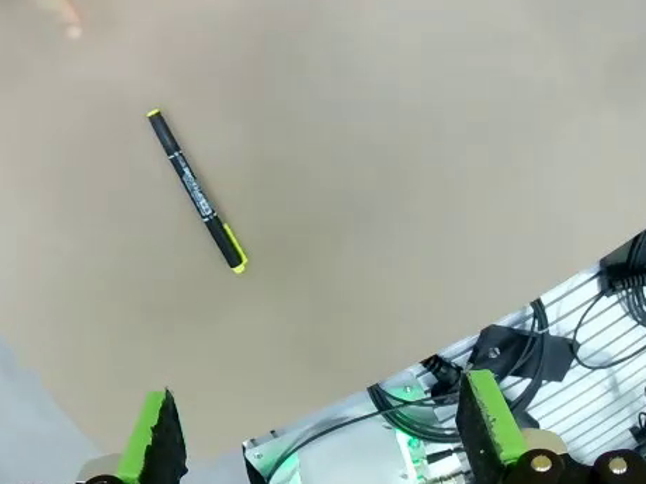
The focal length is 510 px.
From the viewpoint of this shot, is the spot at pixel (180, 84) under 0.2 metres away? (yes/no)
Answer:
No
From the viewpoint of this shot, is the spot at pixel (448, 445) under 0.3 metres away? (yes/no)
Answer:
No
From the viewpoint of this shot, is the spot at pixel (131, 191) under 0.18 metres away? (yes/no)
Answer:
No
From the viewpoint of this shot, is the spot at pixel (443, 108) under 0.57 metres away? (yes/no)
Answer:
Yes
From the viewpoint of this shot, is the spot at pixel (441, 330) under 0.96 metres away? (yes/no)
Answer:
Yes
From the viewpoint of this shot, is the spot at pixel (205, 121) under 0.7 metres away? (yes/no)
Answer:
Yes
